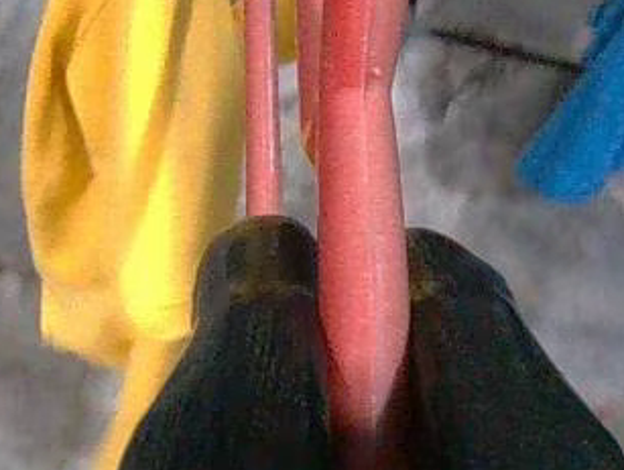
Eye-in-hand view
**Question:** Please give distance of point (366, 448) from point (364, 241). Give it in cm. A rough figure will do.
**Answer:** 2 centimetres

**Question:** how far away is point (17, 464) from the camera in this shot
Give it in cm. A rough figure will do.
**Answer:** 82 centimetres

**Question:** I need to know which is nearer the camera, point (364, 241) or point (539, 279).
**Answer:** point (364, 241)

